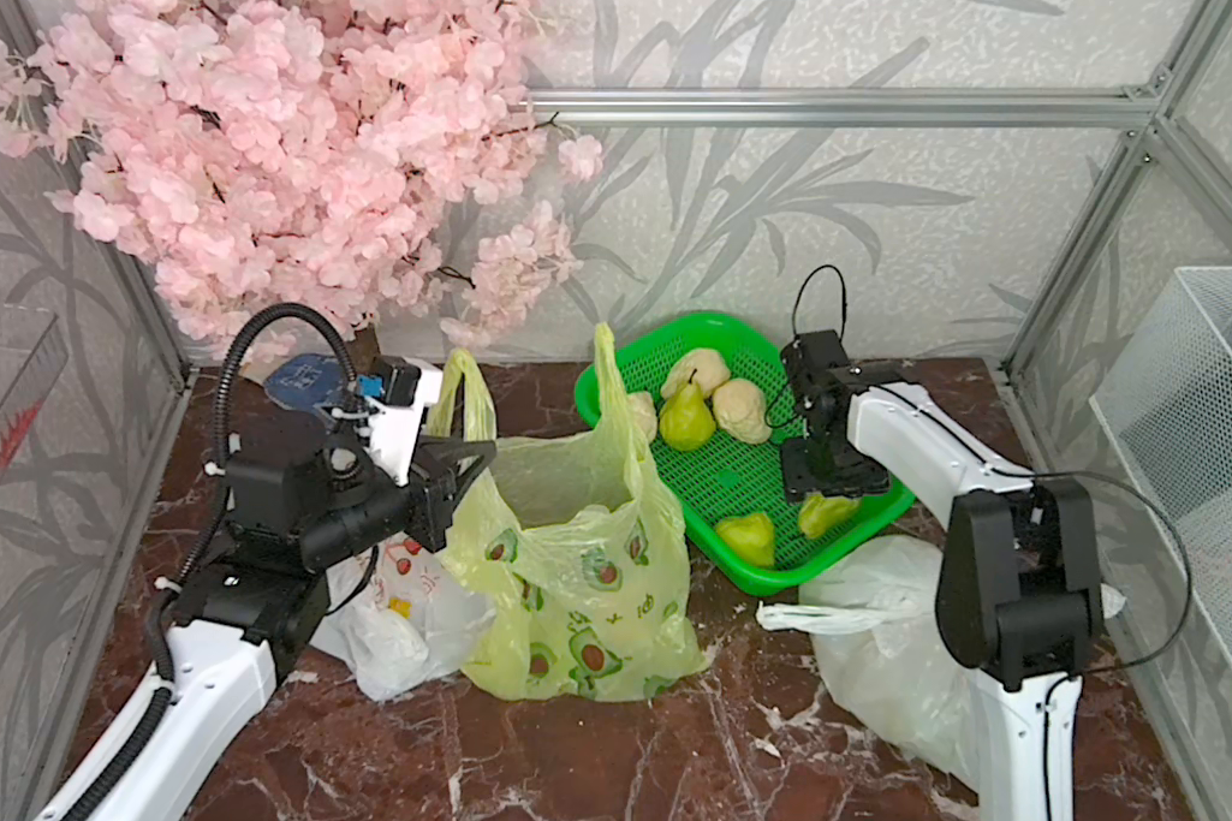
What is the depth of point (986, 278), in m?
1.179
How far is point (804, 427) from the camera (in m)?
0.831
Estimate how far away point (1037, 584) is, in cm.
60.7
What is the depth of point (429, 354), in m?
1.272
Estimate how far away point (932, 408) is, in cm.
73.8
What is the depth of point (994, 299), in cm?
120.0
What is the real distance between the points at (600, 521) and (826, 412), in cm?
24.2
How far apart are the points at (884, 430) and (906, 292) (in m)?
0.549
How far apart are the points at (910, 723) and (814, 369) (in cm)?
34.3
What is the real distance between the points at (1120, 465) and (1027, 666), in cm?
34.8
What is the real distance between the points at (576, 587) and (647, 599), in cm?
7.9
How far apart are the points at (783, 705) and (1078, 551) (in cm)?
39.0
